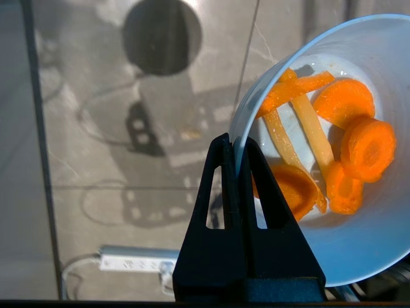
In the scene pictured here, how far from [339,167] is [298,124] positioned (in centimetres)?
3.3

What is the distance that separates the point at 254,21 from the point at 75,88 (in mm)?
351

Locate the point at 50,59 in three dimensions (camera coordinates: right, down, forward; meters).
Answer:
(-0.262, -0.160, 0.475)

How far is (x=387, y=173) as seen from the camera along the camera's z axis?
0.153m

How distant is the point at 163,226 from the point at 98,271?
0.722 feet

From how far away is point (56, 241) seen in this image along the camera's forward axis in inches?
26.08

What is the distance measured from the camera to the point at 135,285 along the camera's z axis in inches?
31.31

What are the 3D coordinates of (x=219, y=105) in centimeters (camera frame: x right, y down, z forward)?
(3.1, -10.2, 58.3)

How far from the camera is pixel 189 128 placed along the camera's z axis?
59.4 centimetres

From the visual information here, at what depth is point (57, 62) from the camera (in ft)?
1.574

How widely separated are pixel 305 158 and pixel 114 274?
2.475 feet

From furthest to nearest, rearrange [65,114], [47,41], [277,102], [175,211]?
[175,211] → [65,114] → [47,41] → [277,102]

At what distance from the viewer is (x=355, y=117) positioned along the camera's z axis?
5.61 inches

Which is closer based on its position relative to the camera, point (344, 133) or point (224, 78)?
point (344, 133)

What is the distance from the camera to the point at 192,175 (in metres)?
0.654

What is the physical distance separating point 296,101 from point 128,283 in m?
0.806

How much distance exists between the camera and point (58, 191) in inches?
23.65

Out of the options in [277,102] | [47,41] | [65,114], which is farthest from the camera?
[65,114]

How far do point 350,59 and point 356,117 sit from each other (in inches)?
1.16

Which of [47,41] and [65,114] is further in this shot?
[65,114]

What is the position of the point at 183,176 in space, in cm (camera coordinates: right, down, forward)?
(-4.8, 5.4, 65.2)

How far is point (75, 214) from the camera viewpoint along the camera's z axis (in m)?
0.638

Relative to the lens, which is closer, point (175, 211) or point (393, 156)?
point (393, 156)
